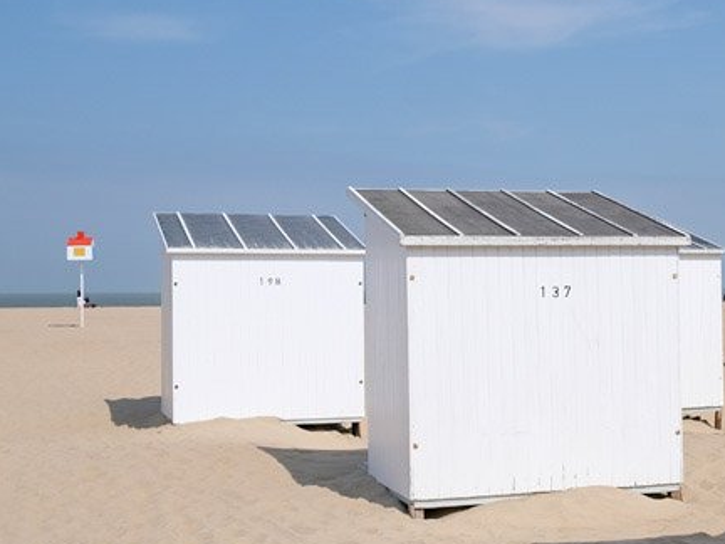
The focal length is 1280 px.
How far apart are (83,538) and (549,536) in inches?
139

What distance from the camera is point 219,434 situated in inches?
627

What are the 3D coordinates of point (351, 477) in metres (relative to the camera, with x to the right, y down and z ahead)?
(-0.08, 2.05, 12.89)

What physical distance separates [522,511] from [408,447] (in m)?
1.12

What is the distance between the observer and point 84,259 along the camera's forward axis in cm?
3161

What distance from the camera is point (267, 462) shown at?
45.3ft

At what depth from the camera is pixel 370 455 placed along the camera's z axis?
12674mm

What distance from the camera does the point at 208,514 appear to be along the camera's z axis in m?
10.8

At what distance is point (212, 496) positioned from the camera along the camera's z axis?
1179cm

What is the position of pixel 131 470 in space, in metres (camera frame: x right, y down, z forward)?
(-2.21, 1.98, 13.22)

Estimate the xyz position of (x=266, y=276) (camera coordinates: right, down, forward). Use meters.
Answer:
(-1.20, 0.07, 17.24)

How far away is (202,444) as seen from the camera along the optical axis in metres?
14.9

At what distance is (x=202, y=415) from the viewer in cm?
1718

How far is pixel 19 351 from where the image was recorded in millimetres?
32115
